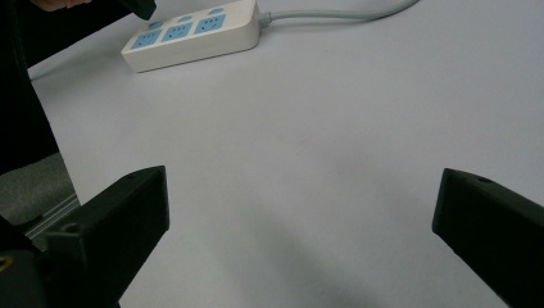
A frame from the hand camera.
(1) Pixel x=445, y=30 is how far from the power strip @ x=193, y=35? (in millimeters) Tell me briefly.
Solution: The distance separating the power strip @ x=193, y=35 and pixel x=445, y=30 is roughly 246 millimeters.
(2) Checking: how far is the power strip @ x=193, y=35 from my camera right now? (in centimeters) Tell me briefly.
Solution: The distance from the camera to the power strip @ x=193, y=35 is 30.4 centimeters.
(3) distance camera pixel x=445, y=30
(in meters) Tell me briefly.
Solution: Pixel x=445, y=30 appears at a camera distance of 0.240 meters.
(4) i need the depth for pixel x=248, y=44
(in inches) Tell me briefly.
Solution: Relative to the camera, pixel x=248, y=44 sits at a depth of 12.0 inches.
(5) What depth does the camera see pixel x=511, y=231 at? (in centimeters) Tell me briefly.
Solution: Looking through the camera, pixel x=511, y=231 is about 6.5 centimeters away.
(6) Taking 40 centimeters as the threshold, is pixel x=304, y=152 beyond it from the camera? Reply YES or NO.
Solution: NO
